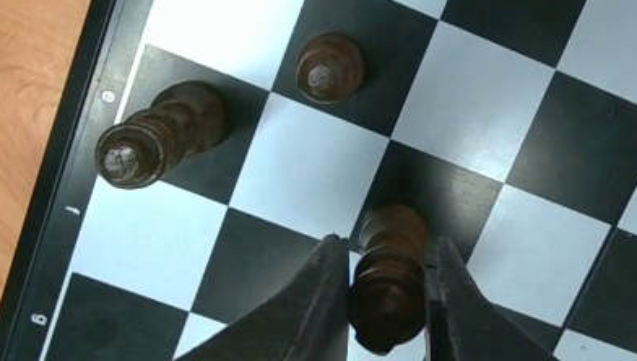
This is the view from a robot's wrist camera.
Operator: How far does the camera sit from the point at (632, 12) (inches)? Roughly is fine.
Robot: 6 inches
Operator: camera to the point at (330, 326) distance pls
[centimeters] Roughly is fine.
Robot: 10 centimeters
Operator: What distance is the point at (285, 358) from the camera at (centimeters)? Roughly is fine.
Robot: 8 centimeters
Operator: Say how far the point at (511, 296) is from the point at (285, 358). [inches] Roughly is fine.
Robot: 4 inches
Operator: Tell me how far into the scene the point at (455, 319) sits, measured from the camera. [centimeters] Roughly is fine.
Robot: 9 centimeters
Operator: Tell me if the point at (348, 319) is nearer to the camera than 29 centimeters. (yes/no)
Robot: Yes
